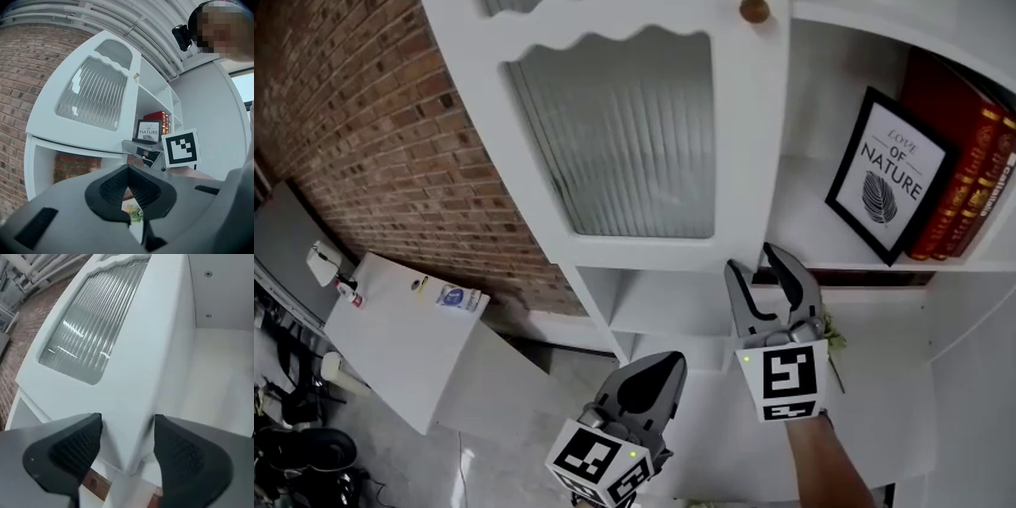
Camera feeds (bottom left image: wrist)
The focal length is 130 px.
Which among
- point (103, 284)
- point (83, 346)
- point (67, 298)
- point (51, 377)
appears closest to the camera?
point (51, 377)

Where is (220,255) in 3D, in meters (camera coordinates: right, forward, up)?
(0.159, 0.126, 0.198)

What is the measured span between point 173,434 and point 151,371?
61 mm

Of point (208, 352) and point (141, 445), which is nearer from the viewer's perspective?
point (141, 445)

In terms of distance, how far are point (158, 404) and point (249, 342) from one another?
32.3 cm

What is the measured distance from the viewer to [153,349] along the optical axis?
0.12 meters

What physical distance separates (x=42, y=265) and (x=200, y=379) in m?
2.30

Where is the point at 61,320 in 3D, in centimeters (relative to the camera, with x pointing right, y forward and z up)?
(-14.1, 24.3, 12.4)

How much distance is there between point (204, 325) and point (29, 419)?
0.51 m

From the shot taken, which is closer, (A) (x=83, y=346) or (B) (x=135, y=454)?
(B) (x=135, y=454)

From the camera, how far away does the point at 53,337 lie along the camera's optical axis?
236 mm

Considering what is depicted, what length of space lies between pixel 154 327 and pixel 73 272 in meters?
1.94

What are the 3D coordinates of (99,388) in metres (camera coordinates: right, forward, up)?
(-0.027, 0.128, -0.008)

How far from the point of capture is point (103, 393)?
12.6 cm

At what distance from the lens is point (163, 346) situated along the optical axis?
0.12 meters

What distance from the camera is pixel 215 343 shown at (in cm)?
30.0

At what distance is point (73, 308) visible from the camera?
0.775 feet

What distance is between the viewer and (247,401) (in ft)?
0.77

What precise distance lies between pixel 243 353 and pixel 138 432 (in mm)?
325

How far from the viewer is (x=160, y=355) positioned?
121mm

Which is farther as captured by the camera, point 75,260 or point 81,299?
point 75,260

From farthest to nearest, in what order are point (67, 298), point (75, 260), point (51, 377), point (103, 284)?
point (75, 260) → point (67, 298) → point (103, 284) → point (51, 377)

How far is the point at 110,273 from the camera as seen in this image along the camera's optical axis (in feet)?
0.71
